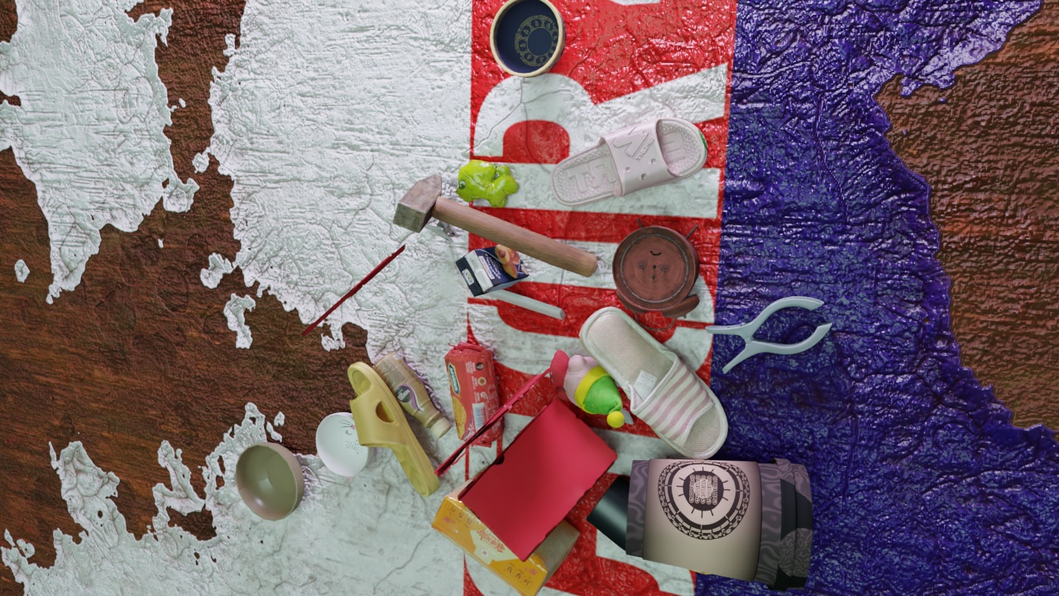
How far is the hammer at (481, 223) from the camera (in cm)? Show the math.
Opposite edges: (397, 206), (598, 259)
Actual size across the line of sight ≈ 31.1 cm
Size in the image = √((598 - 397)² + (259 - 206)²) = 208 px
Focal length ≈ 760 px
Depth = focal length × actual size / size in the image = 760 × 31.1 / 208 = 113.6 cm
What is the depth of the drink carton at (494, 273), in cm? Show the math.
Opposite edges: (467, 286), (519, 259)
Actual size across the line of sight ≈ 8.8 cm
Size in the image = √((519 - 467)² + (286 - 259)²) = 59 px
Depth = focal length × actual size / size in the image = 760 × 8.8 / 59 = 113.4 cm
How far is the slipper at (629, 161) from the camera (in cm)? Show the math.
Opposite edges: (552, 181), (703, 138)
Actual size across the line of sight ≈ 22.5 cm
Size in the image = √((703 - 552)² + (181 - 138)²) = 157 px
Depth = focal length × actual size / size in the image = 760 × 22.5 / 157 = 108.9 cm
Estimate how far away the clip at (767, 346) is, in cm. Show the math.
Opposite edges: (724, 366), (832, 325)
Actual size across the line of sight ≈ 15.9 cm
Size in the image = √((832 - 724)² + (366 - 325)²) = 116 px
Depth = focal length × actual size / size in the image = 760 × 15.9 / 116 = 104.2 cm
